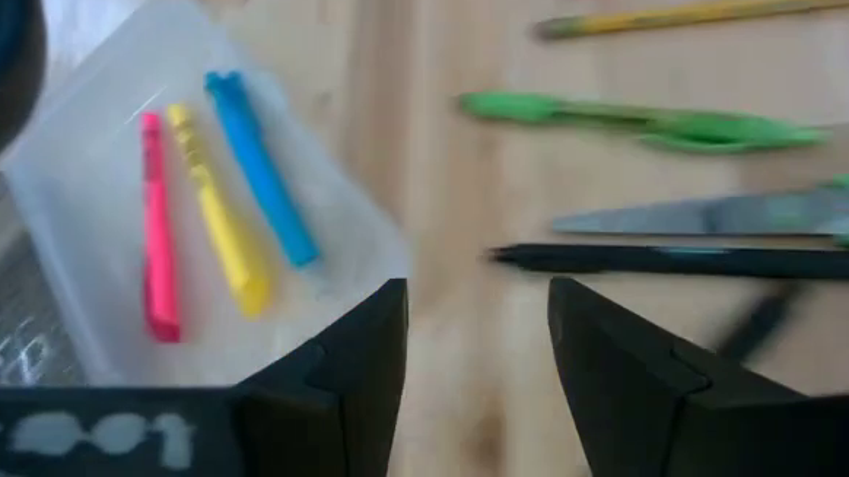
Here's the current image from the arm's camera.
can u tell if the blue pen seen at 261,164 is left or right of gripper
Going by the photo, left.
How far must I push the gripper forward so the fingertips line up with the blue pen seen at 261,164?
Around 12.5cm to go.
